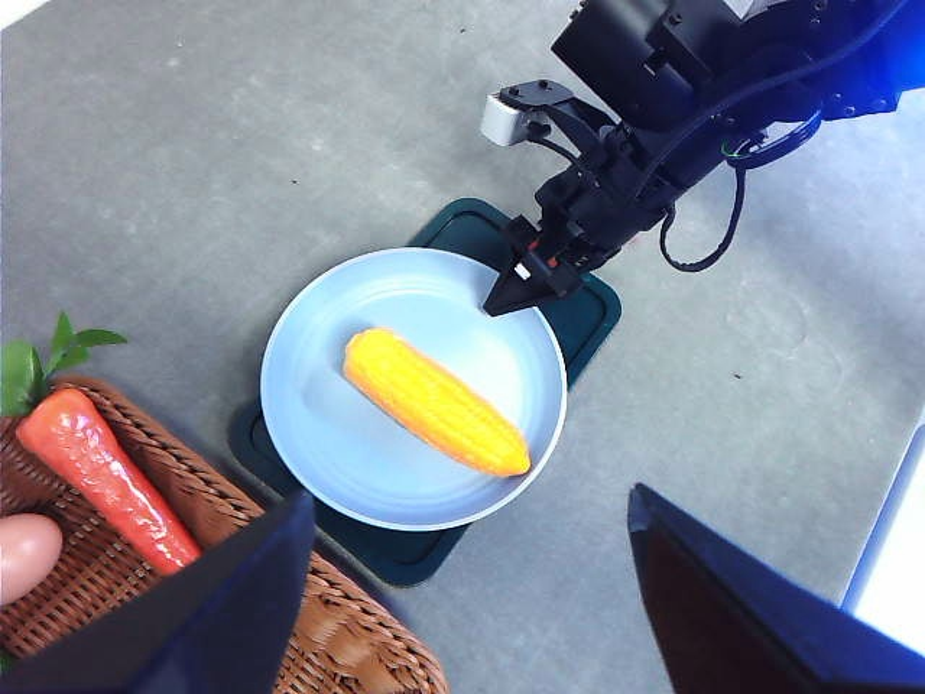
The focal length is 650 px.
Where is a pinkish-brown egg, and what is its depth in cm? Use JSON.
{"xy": [23, 557], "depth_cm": 35.5}
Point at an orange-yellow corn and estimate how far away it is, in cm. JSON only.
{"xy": [434, 399], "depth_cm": 40.9}
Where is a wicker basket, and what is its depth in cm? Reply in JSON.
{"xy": [347, 636], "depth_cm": 35.6}
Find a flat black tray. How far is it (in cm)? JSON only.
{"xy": [593, 311], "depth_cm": 50.1}
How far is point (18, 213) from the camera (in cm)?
49.1
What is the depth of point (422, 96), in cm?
57.9
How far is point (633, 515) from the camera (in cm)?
11.8
